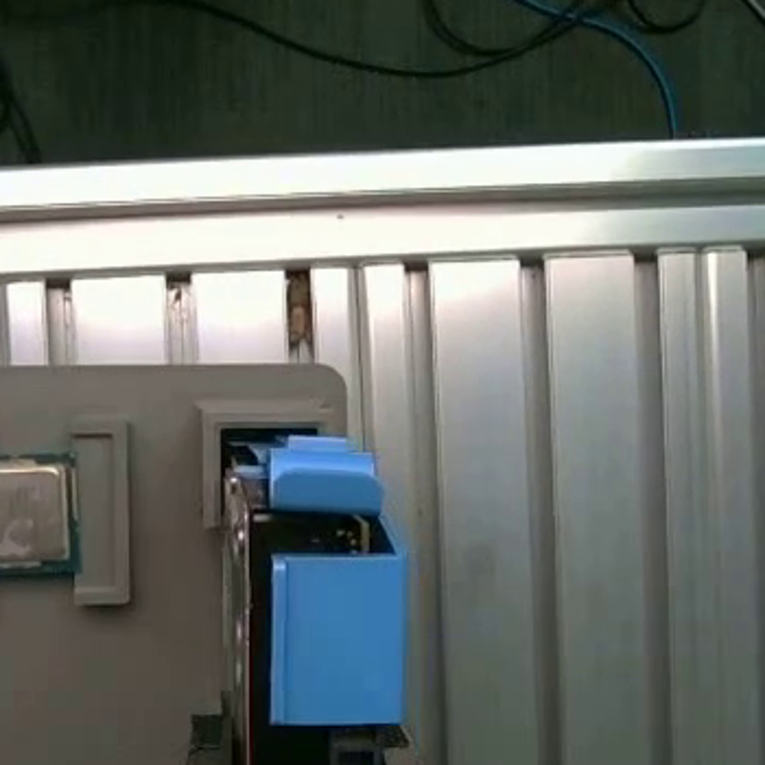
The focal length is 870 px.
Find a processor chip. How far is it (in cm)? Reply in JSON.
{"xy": [18, 499], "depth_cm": 26.9}
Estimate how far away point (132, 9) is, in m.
1.108
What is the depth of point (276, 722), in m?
0.126
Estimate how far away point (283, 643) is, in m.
0.125
